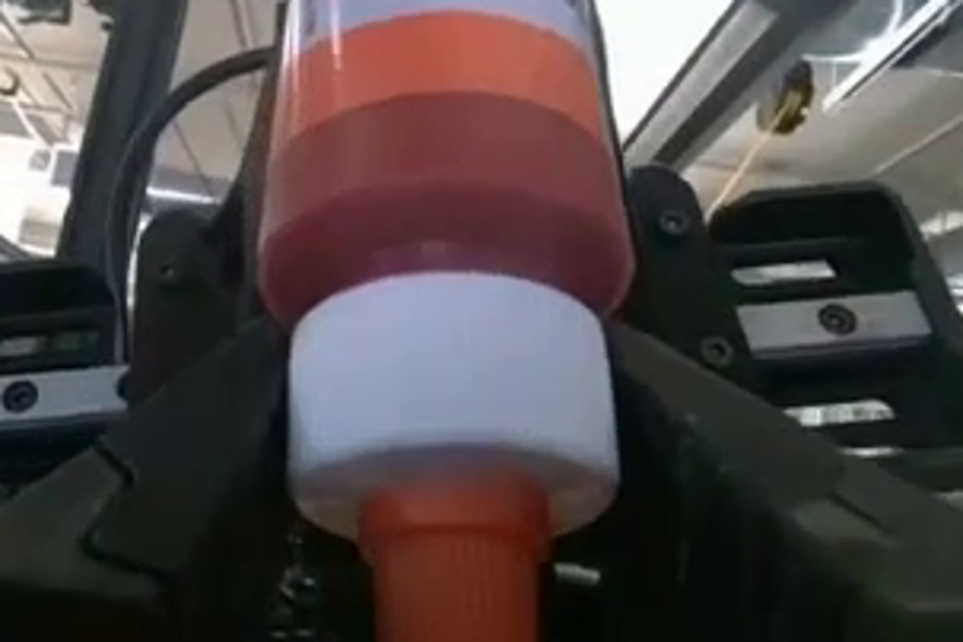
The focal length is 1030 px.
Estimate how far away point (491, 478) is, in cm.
8.4
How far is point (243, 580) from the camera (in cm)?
8.5
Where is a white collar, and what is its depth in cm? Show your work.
Position in the image: (446, 395)
Edge pixels: (291, 412), (611, 397)
Apparent size = √((611 − 291)² + (412 − 397)²) = 320 px
Actual size ≈ 2.8 cm
Distance from the camera = focal length × actual size ÷ apparent size = 1030 × 2.8 ÷ 320 = 9.0 cm
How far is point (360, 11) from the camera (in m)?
0.109
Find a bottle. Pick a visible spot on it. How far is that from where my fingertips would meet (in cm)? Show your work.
Where the fingertips would meet: pixel (439, 394), depth ≈ 10.9 cm
Bottle: pixel (437, 125), depth ≈ 9.6 cm
Ahead = object depth − fingertip depth = 9.6 − 10.9 = -1.3 cm
Right of the fingertips ≈ -0.2 cm
Down from the fingertips ≈ -2.7 cm
Straight-line distance = √(ahead² + right² + down²) = √((-1.3)² + (-0.2)² + (-2.7)²) = 3.0 cm
